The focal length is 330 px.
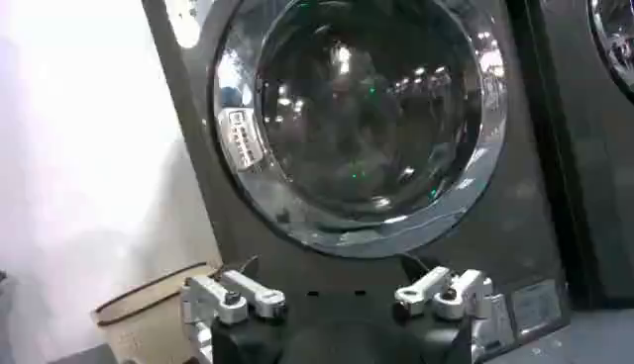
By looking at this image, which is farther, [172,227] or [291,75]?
[172,227]

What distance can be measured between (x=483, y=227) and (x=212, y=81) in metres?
0.611

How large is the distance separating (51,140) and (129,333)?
890mm

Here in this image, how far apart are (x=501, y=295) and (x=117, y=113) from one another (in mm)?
1466

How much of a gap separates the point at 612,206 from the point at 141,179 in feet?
4.953

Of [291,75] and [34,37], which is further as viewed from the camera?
[34,37]

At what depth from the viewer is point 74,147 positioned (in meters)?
1.297

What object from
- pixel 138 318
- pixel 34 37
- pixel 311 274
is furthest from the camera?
pixel 34 37

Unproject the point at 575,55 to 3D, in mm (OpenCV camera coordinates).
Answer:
(525, -266, 662)

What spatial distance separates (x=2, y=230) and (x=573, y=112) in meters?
1.874

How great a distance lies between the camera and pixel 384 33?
2.105 feet

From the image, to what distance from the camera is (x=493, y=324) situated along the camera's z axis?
0.668 metres

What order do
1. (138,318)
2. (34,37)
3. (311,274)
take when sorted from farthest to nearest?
1. (34,37)
2. (138,318)
3. (311,274)

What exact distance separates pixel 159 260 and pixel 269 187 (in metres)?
1.009

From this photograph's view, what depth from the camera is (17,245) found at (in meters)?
1.269

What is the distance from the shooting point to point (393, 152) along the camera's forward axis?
680mm

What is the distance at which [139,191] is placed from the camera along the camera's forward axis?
135.0 cm

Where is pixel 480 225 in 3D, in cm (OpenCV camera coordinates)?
(34.3, 8.2, 68.5)

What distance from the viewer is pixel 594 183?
683 mm

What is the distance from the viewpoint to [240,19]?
0.567 meters

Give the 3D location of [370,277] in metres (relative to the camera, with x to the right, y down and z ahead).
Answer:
(0.106, 0.183, 0.654)

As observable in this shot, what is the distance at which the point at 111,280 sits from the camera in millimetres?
1335

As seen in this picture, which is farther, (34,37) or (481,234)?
(34,37)
